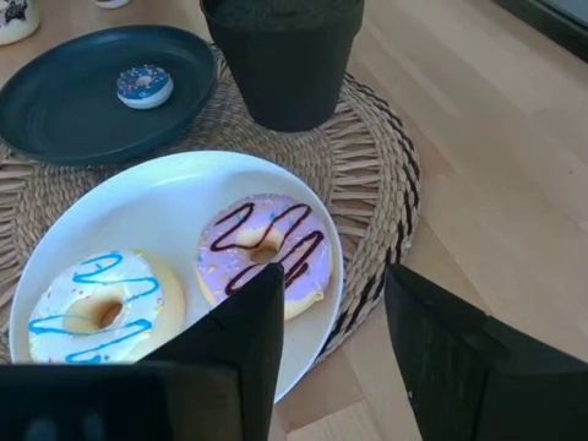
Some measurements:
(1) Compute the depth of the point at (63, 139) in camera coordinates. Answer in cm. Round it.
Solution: I'd say 34 cm.
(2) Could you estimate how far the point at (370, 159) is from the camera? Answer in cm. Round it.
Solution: About 32 cm.
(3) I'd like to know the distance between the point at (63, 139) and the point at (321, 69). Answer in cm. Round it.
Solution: I'd say 23 cm.
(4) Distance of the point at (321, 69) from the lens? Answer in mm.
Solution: I'd estimate 289 mm.
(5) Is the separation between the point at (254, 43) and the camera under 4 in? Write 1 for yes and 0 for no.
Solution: 0
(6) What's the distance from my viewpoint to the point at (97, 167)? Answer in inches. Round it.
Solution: I'd estimate 13 in.
